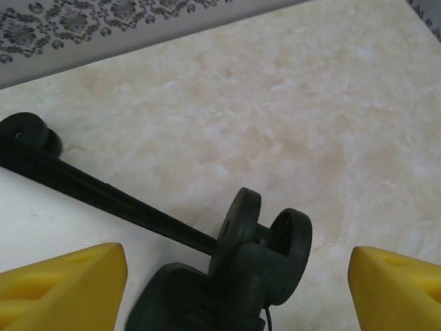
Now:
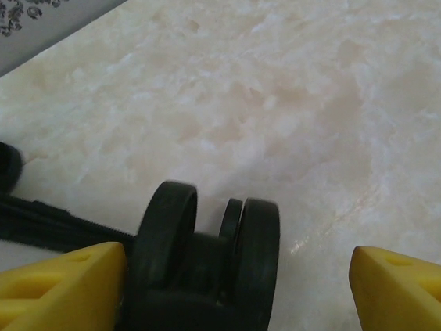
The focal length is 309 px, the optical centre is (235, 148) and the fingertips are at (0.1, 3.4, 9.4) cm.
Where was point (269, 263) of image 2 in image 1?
[306, 247]
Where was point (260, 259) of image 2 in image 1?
[302, 241]
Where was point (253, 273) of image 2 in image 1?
[298, 251]
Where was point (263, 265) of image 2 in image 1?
[302, 247]
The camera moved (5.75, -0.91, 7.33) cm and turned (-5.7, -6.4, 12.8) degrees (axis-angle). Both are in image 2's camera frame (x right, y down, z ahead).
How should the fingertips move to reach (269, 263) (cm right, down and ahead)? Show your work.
Match in image 1: (306, 247)
Lens distortion: small
Without the rotation = (306, 247) rotated by (5.7, 6.4, -12.8) degrees = (358, 195)
Parallax in x = 358 - 269 = 89 px
Pixels from centre = 358 - 235 = 123 px
Depth = (focal length * move right - pixels from centre * move ahead) / parallax = (309 * 5.75 - 123 * 7.33) / 89 = (1776.75 - 901.59) / 89 = 875.16 / 89 = 9.8 cm
Right of the camera = (x - centre x) * depth / focal length = (269 - 235) * 9.8 / 309 = 1.1 cm
Down from the camera = (y - centre y) * depth / focal length = (263 - 148) * 9.8 / 309 = 3.6 cm
From the fingertips = (right, down, depth) - fingertips = (1.1, 3.6, 9.8) - (0.1, 3.4, 9.4) = (1.0, 0.2, 0.4) cm
Would closing now pinch that exact spot? yes
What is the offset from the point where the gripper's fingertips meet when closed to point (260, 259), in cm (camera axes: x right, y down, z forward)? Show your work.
Match in image 1: (302, 241)
Lens distortion: small
Without the rotation = (302, 241) rotated by (5.7, 6.4, -12.8) degrees = (353, 190)
Parallax in x = 353 - 260 = 93 px
Pixels from centre = 353 - 235 = 118 px
Depth = (focal length * move right - pixels from centre * move ahead) / parallax = (309 * 5.75 - 118 * 7.33) / 93 = (1776.75 - 864.94) / 93 = 911.81 / 93 = 9.8 cm
Right of the camera = (x - centre x) * depth / focal length = (260 - 235) * 9.8 / 309 = 0.8 cm
Down from the camera = (y - centre y) * depth / focal length = (259 - 148) * 9.8 / 309 = 3.5 cm
From the fingertips = (right, down, depth) - fingertips = (0.8, 3.5, 9.8) - (0.1, 3.4, 9.4) = (0.7, 0.1, 0.4) cm
Would closing now pinch that exact spot? yes
